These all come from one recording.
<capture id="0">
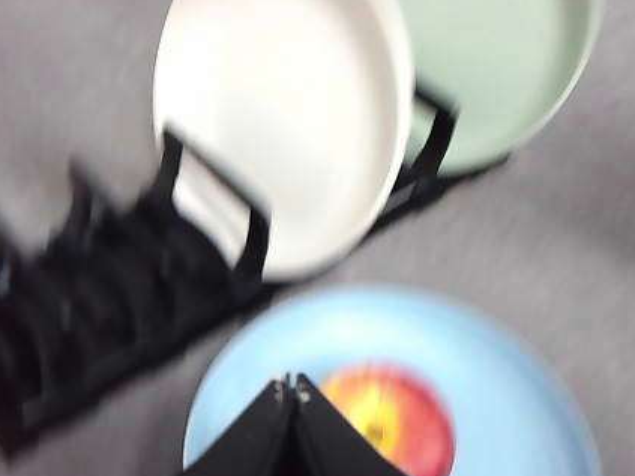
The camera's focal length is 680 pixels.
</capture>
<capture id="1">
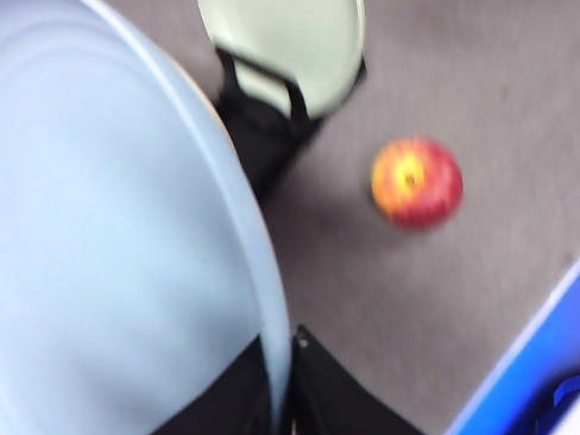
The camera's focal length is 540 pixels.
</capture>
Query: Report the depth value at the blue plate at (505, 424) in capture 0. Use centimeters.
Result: Roughly 36.4cm
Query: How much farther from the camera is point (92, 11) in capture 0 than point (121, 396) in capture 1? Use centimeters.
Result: 47.3cm
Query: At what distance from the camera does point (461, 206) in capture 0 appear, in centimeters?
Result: Roughly 49.6cm
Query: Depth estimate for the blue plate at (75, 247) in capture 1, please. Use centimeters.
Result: Roughly 18.2cm
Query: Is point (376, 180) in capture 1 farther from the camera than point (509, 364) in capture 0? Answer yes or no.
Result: Yes
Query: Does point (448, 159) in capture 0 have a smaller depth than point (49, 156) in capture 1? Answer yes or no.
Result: No
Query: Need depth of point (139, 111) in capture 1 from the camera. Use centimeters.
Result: Roughly 14.9cm
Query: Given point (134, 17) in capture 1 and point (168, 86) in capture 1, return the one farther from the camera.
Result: Point (134, 17) in capture 1
